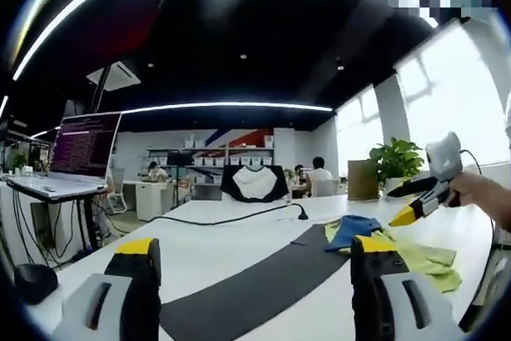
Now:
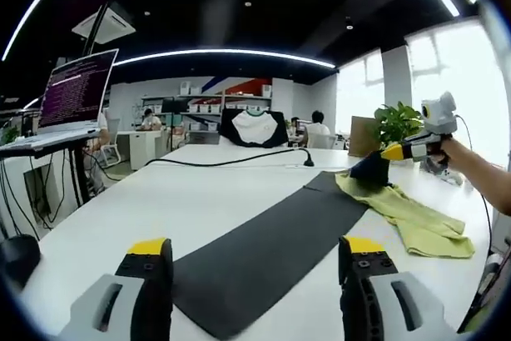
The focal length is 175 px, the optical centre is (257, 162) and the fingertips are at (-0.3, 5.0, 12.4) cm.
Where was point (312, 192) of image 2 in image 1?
[299, 247]
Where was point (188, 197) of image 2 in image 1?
[186, 254]
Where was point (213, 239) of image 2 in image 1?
[202, 289]
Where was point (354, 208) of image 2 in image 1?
[335, 259]
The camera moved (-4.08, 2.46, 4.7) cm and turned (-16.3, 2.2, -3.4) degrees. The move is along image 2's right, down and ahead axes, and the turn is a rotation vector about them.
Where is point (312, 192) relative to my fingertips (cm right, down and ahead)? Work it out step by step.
In image 1: (299, 247)
Lens distortion: too large to triangulate
Depth by eye: about 34.2 cm
Right of the camera: about 11.3 cm
Down from the camera: about 6.1 cm
Offset = (right, down, depth) - fingertips = (11.3, 6.1, 34.2) - (-0.3, 5.0, 12.4) = (11.6, 1.1, 21.8) cm
Between the fingers? no
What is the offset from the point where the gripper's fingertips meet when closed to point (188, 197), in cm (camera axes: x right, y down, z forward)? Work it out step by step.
In image 1: (186, 254)
Lens distortion: too large to triangulate
Depth by eye: about 28.4 cm
Right of the camera: about -12.0 cm
Down from the camera: about 6.0 cm
Offset = (right, down, depth) - fingertips = (-12.0, 6.0, 28.4) - (-0.3, 5.0, 12.4) = (-11.7, 1.0, 16.0) cm
Between the fingers? no
